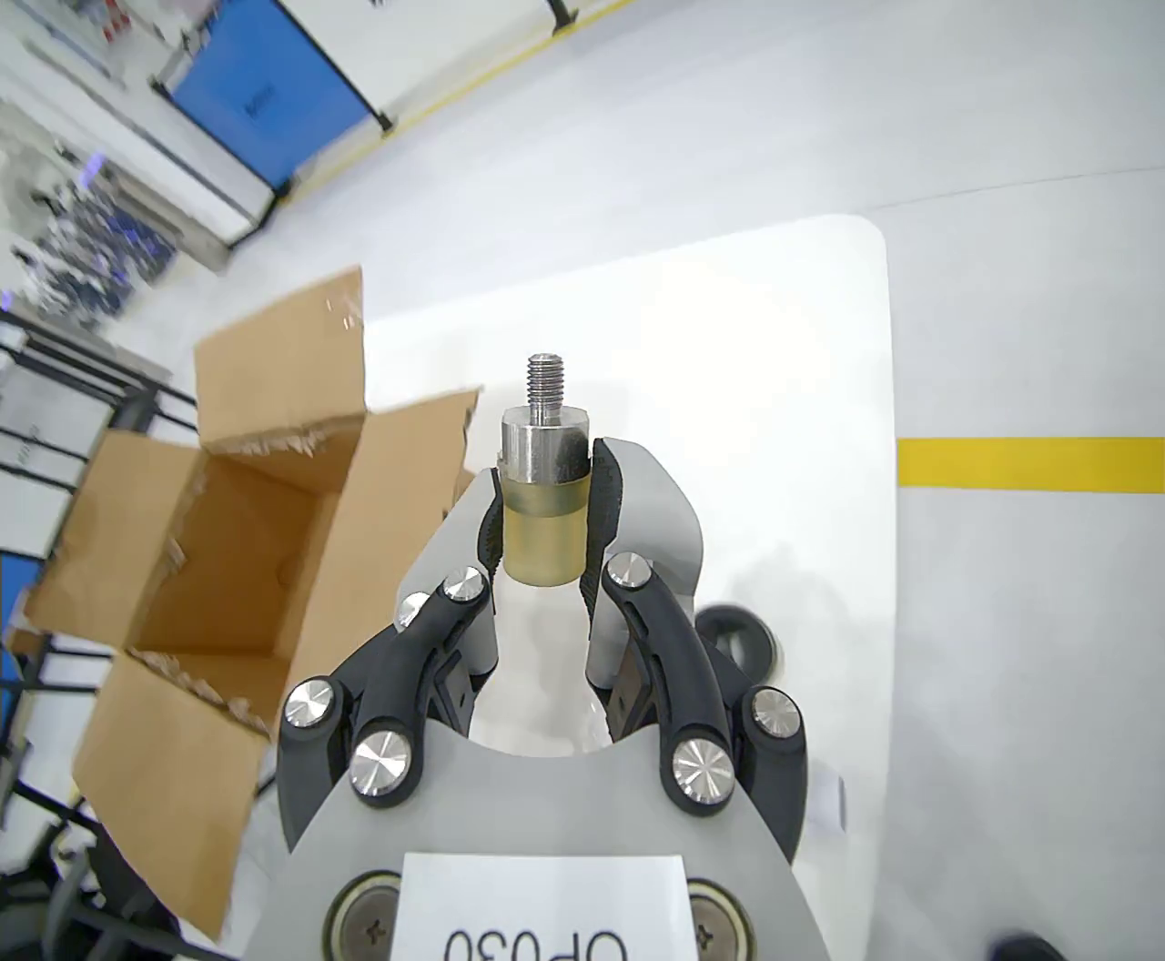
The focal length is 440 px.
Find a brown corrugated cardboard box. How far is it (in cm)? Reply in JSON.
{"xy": [237, 565], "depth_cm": 52.1}
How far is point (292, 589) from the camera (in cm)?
57.1
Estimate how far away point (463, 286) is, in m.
1.720
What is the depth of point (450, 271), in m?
1.811
